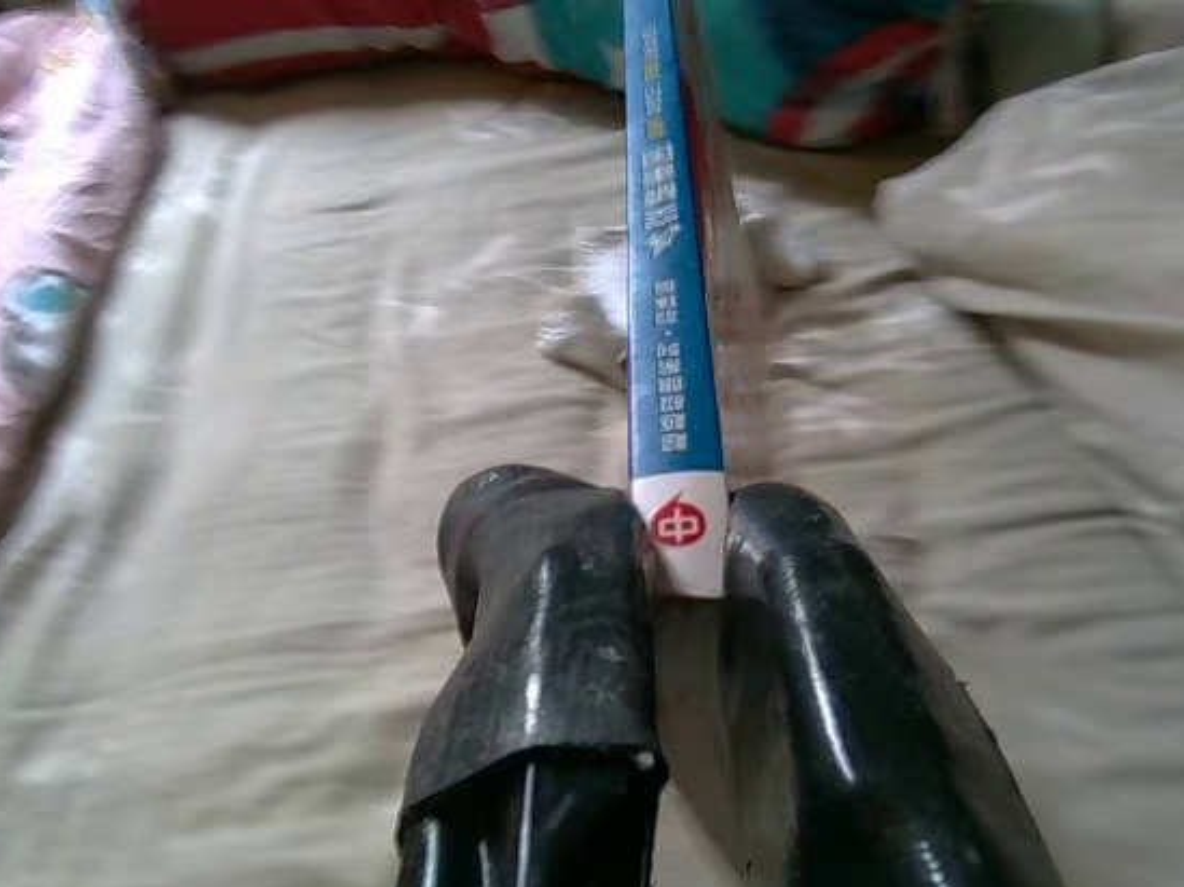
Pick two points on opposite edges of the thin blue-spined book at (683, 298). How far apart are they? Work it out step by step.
Real span ≈ 1.2 cm
Edge pixels: (630, 299), (720, 298)
Span in pixels = √((720 − 630)² + (299 − 298)²) = 90 px
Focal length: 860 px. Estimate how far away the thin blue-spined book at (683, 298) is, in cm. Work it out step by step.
Distance from the camera = focal length × real span ÷ span in pixels = 860 × 1.2 ÷ 90 = 11.5 cm
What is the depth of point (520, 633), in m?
0.065
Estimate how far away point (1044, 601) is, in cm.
40.7
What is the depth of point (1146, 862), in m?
0.325
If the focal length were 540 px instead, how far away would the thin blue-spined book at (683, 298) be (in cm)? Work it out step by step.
Distance from the camera = focal length × real span ÷ span in pixels = 540 × 1.2 ÷ 90 = 7.2 cm
